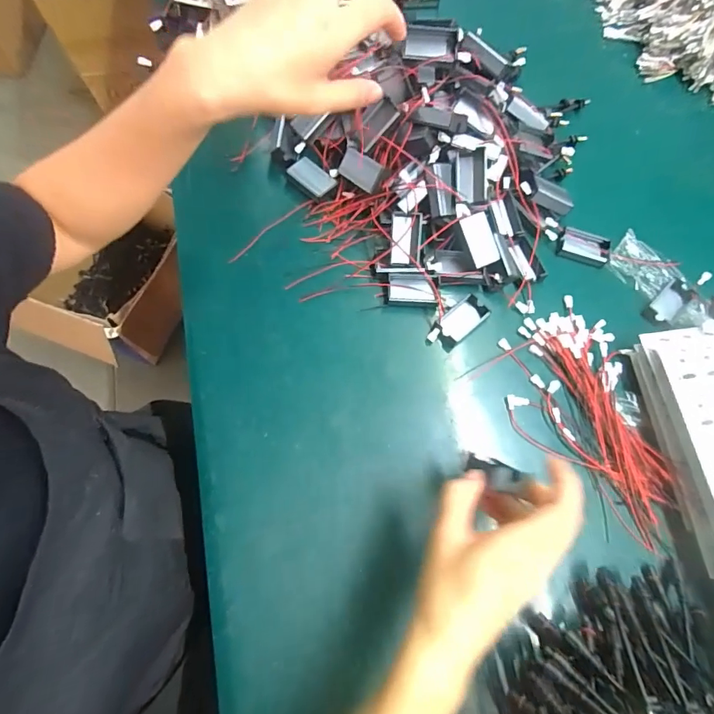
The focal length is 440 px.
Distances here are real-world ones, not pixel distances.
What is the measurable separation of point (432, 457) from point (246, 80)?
0.317m

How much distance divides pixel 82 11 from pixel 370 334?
3.855ft

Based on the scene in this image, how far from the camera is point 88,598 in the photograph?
0.265m

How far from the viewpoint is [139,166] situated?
0.320 meters

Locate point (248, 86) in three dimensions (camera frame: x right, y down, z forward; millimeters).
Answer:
(-68, -171, 277)

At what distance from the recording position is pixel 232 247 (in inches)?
17.66

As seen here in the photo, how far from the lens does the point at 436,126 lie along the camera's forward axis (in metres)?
0.410

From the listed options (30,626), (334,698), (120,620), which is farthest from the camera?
(334,698)

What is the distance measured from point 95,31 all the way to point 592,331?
1.315m

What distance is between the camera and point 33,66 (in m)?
1.405

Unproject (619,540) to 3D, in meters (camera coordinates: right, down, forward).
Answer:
(0.229, 0.159, 0.370)

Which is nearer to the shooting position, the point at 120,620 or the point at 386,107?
the point at 120,620

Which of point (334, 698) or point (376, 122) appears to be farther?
point (376, 122)

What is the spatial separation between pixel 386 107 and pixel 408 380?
0.266m

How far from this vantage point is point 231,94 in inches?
10.97

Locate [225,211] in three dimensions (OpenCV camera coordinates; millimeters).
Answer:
(-136, -151, 460)

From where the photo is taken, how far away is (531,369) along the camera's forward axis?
0.417 metres

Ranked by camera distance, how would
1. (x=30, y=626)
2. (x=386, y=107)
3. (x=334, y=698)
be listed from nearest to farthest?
(x=30, y=626), (x=334, y=698), (x=386, y=107)

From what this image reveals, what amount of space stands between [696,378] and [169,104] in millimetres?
462

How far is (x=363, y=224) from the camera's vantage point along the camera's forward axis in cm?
45.0

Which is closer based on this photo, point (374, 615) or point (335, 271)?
point (374, 615)

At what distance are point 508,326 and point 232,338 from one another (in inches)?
10.61

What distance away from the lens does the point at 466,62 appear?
0.406 meters
